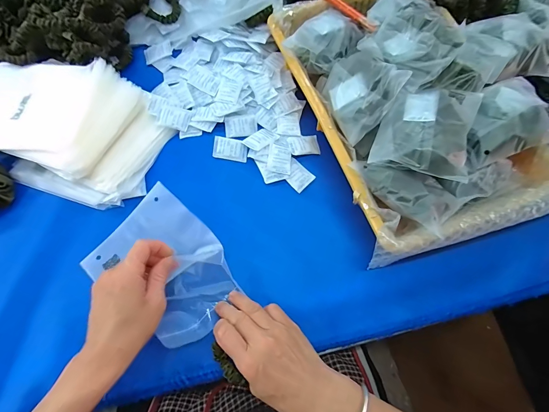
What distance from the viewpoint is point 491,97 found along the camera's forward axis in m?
0.36

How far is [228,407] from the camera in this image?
437 mm

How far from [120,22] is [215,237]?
0.37 metres

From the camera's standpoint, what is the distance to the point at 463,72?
0.37 meters

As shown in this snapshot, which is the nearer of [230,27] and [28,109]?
[28,109]

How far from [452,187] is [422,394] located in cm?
80.5

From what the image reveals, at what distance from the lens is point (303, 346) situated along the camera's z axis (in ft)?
0.95

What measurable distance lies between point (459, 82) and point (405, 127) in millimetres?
107

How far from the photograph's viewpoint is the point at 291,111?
0.45 metres

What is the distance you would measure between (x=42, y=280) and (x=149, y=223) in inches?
5.33

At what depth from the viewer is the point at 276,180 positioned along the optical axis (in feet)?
1.32

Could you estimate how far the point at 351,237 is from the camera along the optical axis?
1.230ft

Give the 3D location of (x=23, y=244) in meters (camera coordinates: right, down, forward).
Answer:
(-0.318, 0.049, 0.373)

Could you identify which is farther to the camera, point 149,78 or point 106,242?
point 149,78

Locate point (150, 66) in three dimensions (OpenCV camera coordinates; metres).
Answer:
(-0.203, -0.229, 0.483)

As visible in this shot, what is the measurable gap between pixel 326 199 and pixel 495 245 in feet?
0.71

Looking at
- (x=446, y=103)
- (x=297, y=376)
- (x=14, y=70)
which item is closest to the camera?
(x=297, y=376)

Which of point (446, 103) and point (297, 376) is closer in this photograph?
point (297, 376)

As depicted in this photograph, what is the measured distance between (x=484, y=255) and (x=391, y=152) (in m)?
0.18

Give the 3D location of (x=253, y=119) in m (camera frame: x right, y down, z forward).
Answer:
(-0.031, -0.126, 0.433)

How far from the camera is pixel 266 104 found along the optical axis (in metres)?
0.44

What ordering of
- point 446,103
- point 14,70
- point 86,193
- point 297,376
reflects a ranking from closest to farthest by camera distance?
point 297,376 → point 446,103 → point 86,193 → point 14,70

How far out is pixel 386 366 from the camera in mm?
1001
